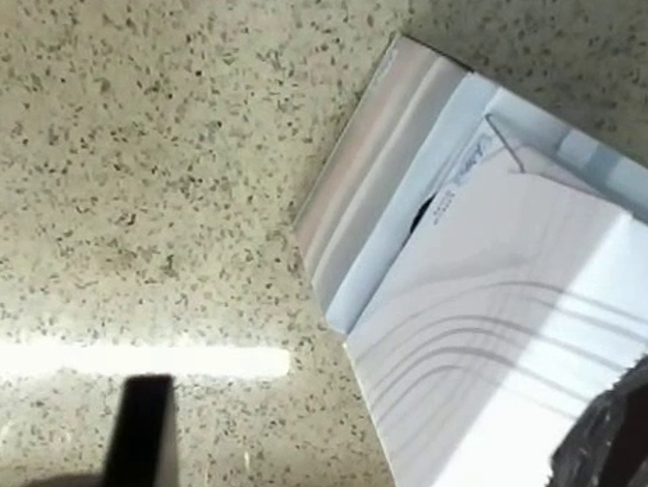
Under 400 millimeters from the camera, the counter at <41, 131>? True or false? false
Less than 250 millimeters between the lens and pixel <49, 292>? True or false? false
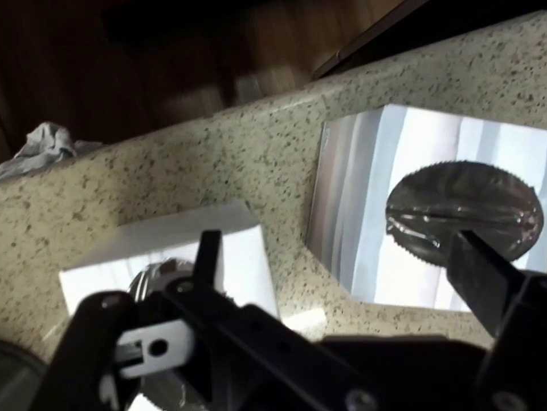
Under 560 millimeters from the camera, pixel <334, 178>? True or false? true
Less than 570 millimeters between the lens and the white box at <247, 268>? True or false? true
